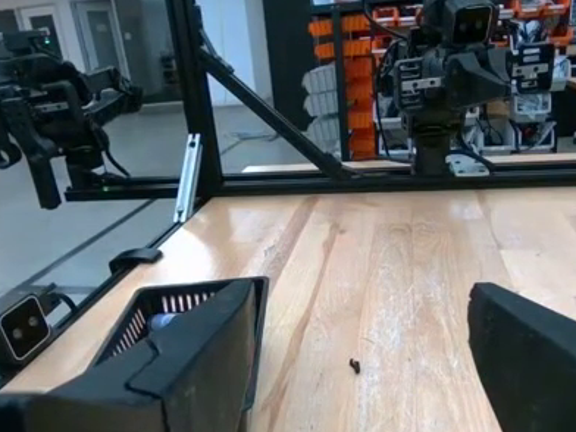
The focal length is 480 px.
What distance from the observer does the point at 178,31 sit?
2.361 feet

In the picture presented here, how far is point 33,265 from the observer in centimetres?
276.9

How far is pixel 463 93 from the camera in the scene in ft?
1.683

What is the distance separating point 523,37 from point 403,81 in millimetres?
1858

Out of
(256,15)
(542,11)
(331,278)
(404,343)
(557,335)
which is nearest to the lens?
(557,335)

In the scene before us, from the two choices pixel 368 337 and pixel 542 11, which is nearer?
pixel 368 337

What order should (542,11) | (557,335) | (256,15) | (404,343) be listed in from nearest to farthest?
(557,335), (404,343), (542,11), (256,15)

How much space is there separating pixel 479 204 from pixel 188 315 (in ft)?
2.034

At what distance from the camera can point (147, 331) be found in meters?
0.398

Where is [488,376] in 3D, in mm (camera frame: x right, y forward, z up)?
(40, 92, -32)

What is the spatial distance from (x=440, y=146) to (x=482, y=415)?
1.563 ft

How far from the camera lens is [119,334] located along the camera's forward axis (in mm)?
358

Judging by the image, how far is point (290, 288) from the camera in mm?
488

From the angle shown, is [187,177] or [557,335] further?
[187,177]

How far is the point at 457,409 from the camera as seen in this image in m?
0.308

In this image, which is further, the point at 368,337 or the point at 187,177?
the point at 187,177

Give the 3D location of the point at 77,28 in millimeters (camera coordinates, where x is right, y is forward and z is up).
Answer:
(-2132, 4921, 1901)

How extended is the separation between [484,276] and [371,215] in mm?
213

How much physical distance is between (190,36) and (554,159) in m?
0.619

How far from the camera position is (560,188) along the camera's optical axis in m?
0.663

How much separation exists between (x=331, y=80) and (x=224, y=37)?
2332mm

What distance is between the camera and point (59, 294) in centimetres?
48.0

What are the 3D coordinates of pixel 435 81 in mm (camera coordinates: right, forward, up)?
(171, 540, 155)
